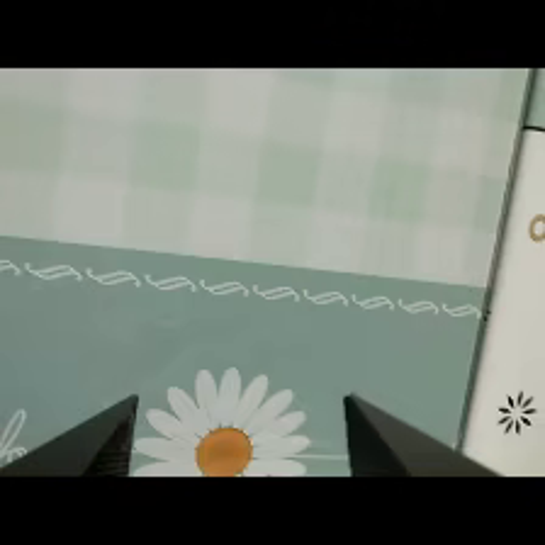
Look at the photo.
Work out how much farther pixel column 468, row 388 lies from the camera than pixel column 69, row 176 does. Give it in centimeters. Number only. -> 8
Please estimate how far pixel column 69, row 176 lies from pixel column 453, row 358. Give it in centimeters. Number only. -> 29
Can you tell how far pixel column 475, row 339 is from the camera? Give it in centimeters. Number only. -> 41
